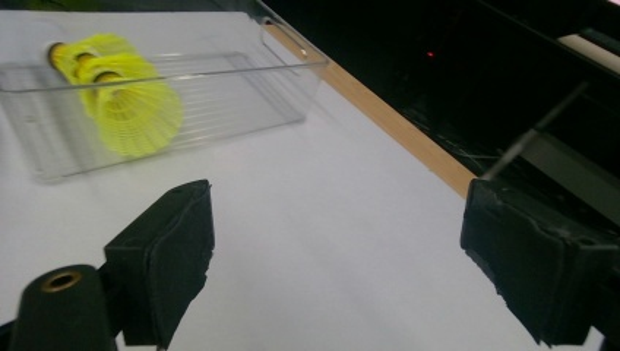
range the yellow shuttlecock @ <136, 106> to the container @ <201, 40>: 20.6 centimeters
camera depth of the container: 39.2 centimeters
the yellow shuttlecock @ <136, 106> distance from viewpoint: 22.4 centimeters
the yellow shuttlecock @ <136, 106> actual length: 8.2 centimeters
